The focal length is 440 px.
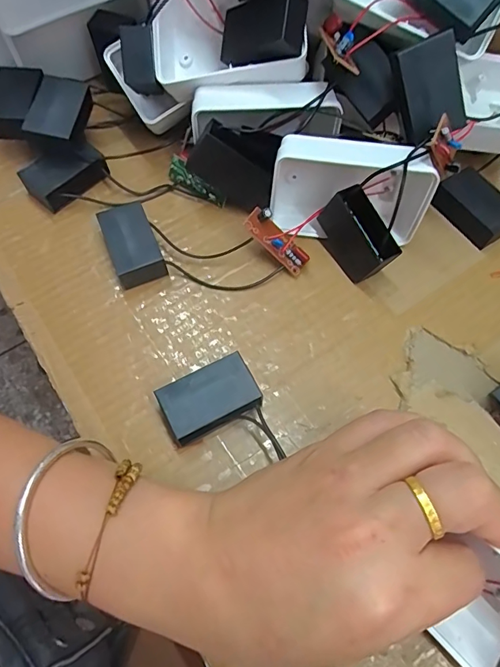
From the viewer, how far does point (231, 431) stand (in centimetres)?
22.8

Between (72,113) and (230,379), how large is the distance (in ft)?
0.64

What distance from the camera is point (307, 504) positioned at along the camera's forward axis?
0.15 m

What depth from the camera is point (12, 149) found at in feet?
1.00

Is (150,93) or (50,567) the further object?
(150,93)

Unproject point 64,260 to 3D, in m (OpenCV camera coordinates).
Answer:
(-0.114, -0.045, 0.270)

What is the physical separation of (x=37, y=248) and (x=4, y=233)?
0.03 meters

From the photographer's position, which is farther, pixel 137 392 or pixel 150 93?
pixel 150 93

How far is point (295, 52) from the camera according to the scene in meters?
0.24

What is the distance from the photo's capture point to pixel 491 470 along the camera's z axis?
0.22m

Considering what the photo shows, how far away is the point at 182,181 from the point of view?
0.957 ft

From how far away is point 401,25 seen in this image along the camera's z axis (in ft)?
0.79

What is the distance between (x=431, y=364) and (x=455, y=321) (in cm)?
3.3

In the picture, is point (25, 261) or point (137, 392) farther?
point (25, 261)

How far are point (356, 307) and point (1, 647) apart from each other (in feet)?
1.02

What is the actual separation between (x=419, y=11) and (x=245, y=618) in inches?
12.17

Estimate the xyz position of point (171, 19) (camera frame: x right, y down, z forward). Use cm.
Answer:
(-4.7, -18.7, 26.1)

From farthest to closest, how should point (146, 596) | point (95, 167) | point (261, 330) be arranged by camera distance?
point (95, 167) → point (261, 330) → point (146, 596)

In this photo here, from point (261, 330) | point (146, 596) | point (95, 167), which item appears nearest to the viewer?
point (146, 596)

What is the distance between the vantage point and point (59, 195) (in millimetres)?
276

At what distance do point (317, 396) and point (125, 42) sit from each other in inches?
8.64

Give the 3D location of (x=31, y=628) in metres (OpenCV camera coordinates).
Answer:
(-0.145, 0.195, 0.290)

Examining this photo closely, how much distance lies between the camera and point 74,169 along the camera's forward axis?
0.905 feet
